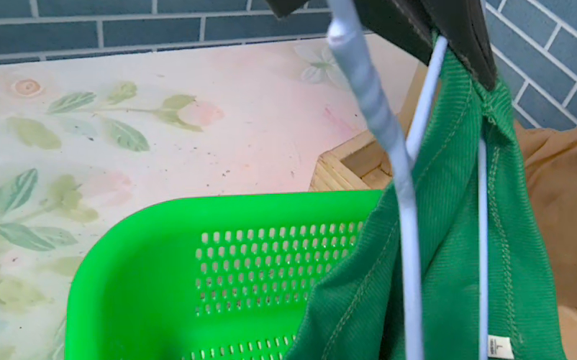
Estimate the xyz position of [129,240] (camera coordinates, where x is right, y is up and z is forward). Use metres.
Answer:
(-0.089, -0.033, 0.296)

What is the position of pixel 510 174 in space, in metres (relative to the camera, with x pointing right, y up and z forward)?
(0.094, 0.002, 0.193)

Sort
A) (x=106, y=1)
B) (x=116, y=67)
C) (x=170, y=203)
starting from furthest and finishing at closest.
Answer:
(x=106, y=1), (x=116, y=67), (x=170, y=203)

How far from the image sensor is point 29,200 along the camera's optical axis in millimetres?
423

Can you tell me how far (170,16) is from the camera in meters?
0.645

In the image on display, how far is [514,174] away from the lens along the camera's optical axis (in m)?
0.193

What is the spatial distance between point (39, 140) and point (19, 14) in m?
0.178

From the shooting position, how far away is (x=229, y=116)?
541 mm

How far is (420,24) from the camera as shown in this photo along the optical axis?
0.570 feet

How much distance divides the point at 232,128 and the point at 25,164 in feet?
0.614

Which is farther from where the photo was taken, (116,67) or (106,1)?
(106,1)

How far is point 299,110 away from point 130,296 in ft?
1.078

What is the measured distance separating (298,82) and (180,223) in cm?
34.4

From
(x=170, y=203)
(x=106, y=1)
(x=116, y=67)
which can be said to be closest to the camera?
(x=170, y=203)

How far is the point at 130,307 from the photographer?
0.300 m

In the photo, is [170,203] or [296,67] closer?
[170,203]

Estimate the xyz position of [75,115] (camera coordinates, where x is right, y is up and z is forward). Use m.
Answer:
(-0.199, 0.057, 0.498)

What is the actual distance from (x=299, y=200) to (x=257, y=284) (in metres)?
0.063

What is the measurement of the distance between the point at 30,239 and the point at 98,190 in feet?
0.212

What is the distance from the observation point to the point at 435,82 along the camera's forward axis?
0.179 metres

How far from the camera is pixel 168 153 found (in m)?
0.488

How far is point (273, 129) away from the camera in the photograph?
543 millimetres
